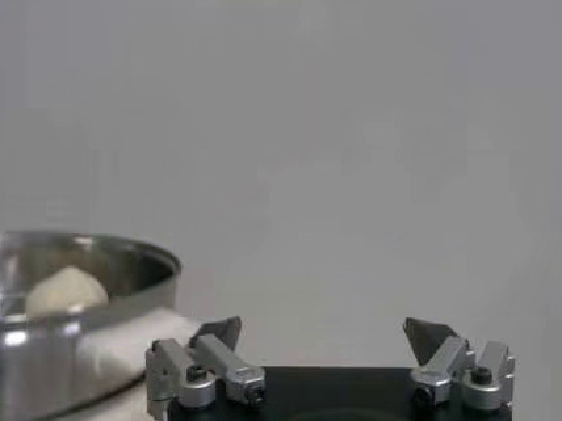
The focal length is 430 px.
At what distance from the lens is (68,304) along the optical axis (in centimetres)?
42.6

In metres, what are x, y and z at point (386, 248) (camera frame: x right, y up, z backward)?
(0.136, -0.049, -0.543)

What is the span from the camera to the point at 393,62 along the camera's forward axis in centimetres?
52.9

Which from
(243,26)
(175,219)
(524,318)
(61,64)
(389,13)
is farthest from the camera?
(61,64)

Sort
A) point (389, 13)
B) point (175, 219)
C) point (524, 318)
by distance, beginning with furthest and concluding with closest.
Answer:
point (175, 219), point (389, 13), point (524, 318)

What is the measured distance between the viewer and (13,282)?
0.51m

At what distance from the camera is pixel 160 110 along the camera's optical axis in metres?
0.69

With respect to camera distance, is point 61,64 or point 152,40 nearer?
point 152,40

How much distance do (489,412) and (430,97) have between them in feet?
1.44

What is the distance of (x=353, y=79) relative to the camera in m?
0.55

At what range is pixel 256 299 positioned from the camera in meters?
0.62

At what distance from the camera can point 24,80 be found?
0.81 metres

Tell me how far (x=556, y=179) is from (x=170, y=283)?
420 millimetres

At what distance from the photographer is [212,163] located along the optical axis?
649 mm

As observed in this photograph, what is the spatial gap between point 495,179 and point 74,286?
1.552ft

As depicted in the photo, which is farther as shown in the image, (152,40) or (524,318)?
(152,40)

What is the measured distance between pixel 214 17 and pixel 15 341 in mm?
523

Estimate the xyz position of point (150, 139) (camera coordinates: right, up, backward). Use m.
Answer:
(-0.206, 0.112, -0.696)

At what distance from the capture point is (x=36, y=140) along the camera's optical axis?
0.80 metres

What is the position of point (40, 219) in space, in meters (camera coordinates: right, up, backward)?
(-0.438, -0.017, -0.804)

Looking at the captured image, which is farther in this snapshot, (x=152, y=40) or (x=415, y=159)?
(x=152, y=40)

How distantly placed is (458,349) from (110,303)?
0.23 m

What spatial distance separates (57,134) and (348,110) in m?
0.53
